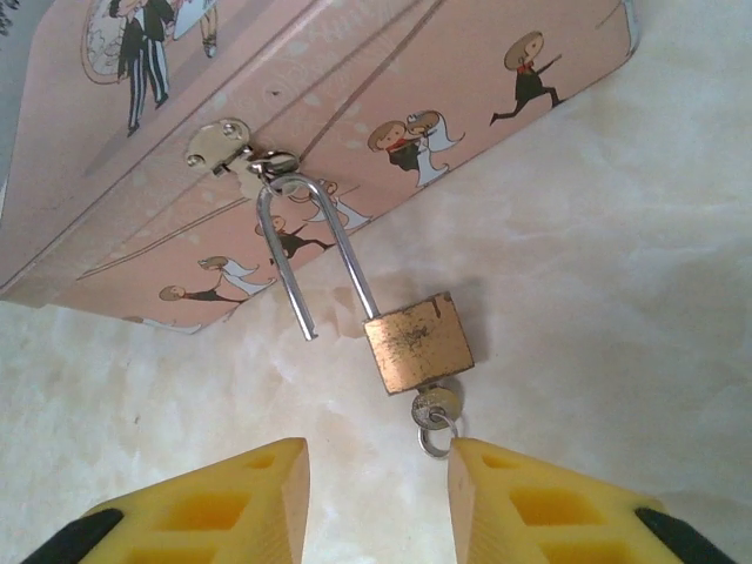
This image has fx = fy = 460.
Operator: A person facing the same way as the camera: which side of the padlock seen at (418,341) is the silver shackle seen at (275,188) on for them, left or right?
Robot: left
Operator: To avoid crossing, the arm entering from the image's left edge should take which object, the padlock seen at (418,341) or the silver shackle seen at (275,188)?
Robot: the silver shackle
